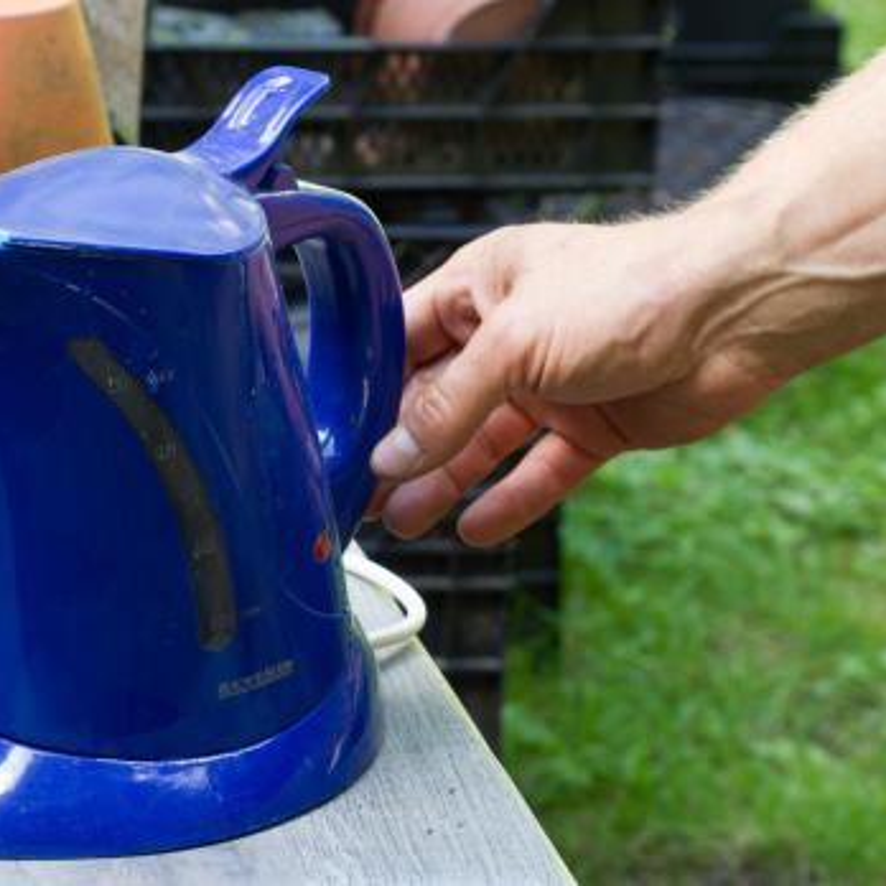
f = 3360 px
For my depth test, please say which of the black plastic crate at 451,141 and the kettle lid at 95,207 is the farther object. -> black plastic crate
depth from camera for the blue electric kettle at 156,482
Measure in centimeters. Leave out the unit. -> 108.0
